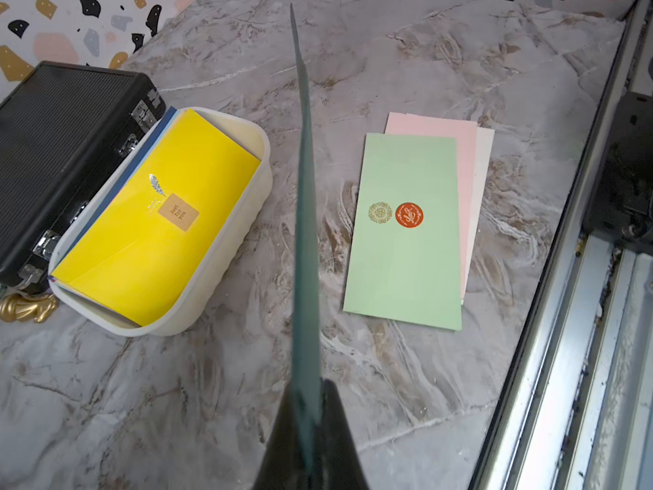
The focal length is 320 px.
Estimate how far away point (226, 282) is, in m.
0.357
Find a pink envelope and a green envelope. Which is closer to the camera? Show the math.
Pink envelope: pixel (404, 124), depth ≈ 43.1 cm
Green envelope: pixel (404, 258), depth ≈ 33.7 cm
Depths: 33.7 < 43.1
Closer: green envelope
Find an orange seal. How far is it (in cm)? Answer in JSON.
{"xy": [410, 215], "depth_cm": 36.4}
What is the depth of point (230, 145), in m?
0.399
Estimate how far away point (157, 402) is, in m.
0.307
